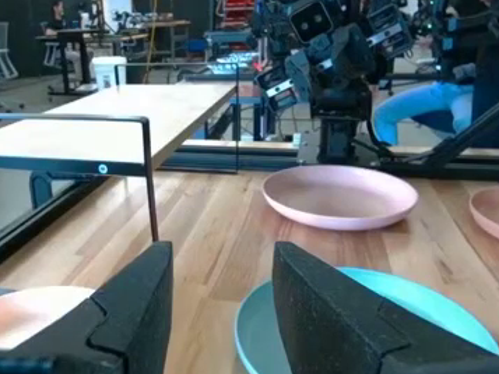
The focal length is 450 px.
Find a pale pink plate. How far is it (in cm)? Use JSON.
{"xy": [338, 198], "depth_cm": 63.2}
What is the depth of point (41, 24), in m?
4.995
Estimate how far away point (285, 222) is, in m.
0.574
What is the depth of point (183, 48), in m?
5.048
